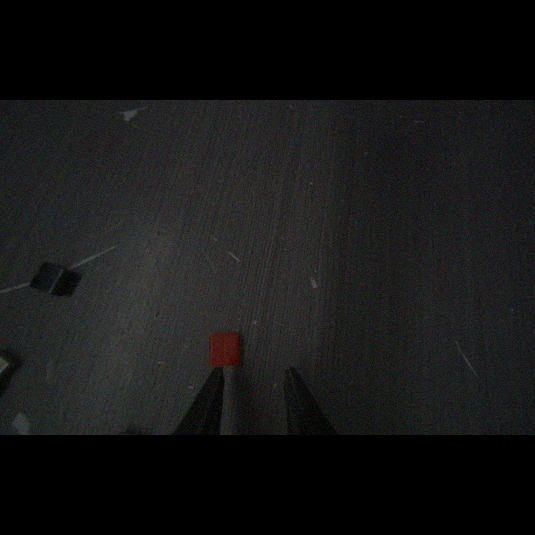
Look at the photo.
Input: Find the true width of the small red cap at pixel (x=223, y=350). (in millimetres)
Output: Around 17 mm.
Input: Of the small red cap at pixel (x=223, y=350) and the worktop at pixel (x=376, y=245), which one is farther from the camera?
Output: The worktop.
